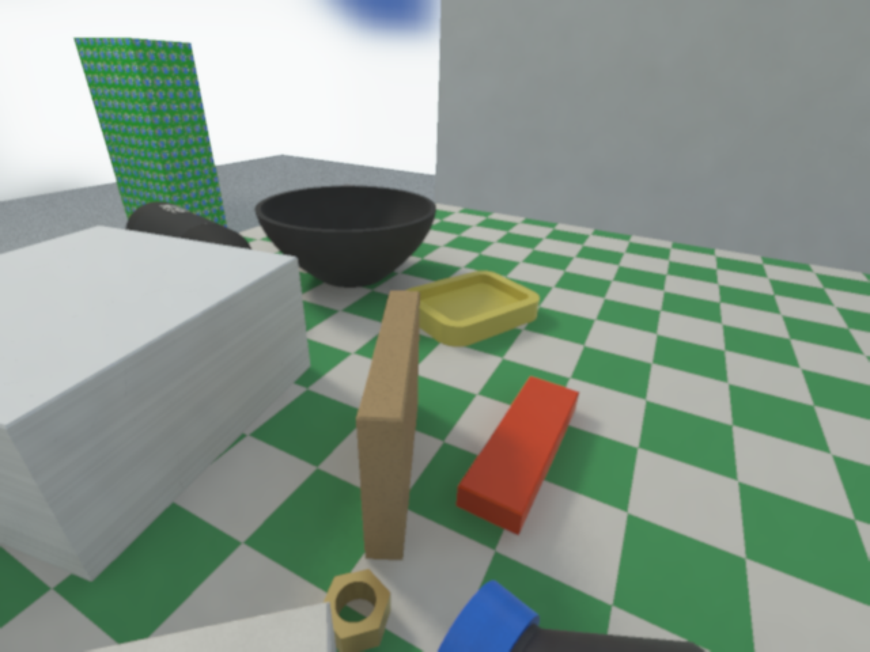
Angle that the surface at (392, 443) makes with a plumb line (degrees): 0
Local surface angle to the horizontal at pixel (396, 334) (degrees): 0
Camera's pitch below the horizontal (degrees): 29
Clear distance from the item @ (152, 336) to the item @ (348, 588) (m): 0.080
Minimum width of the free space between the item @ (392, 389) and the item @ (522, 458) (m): 0.020
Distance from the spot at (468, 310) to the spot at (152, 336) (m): 0.206
